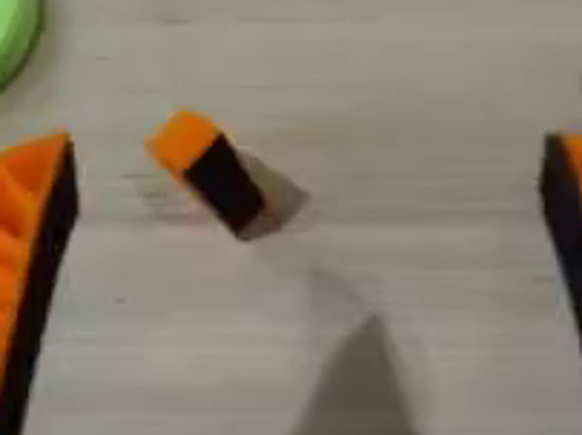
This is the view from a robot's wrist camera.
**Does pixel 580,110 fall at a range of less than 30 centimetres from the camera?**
no

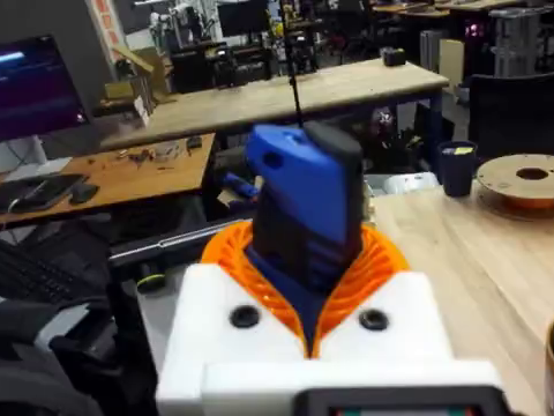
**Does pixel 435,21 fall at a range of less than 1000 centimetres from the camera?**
yes

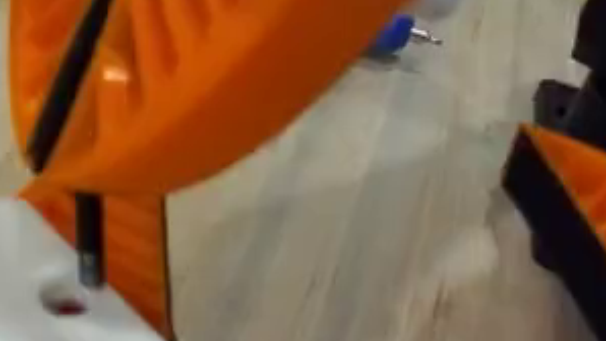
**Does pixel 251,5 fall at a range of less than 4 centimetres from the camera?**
no

